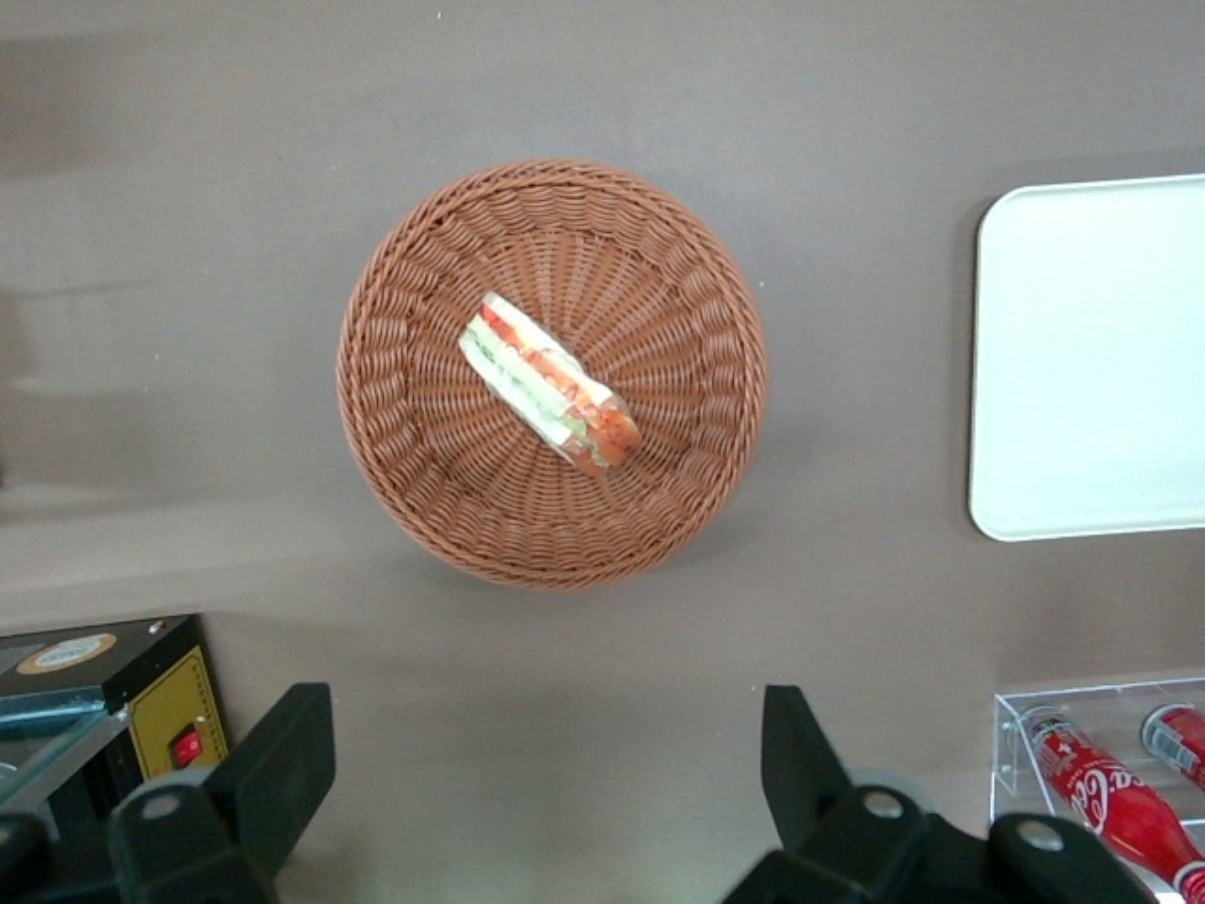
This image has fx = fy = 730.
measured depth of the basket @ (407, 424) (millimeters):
544
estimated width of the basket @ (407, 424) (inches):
11.4
